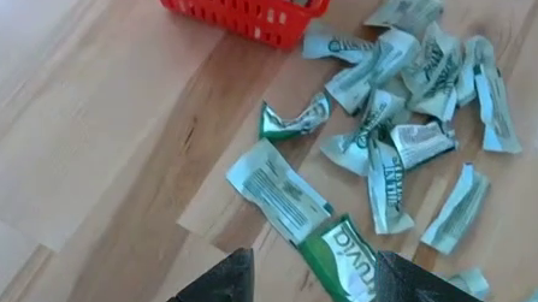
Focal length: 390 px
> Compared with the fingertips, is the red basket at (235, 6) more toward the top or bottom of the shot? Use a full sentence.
The red basket at (235, 6) is closer to the top edge than the fingertips.
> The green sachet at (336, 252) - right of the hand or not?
yes
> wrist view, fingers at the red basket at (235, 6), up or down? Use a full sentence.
For the jaws to point directly at the red basket, the camera frame direction is up.
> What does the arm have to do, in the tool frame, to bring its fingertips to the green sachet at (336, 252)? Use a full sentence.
The fingertips will meet the green sachet at (336, 252) after a gripper-frame move of 0.8 inches to the right, 1.9 inches down and 4.3 inches forward.
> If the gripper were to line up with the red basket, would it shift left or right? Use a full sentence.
Measured against the claw, the red basket lies left.
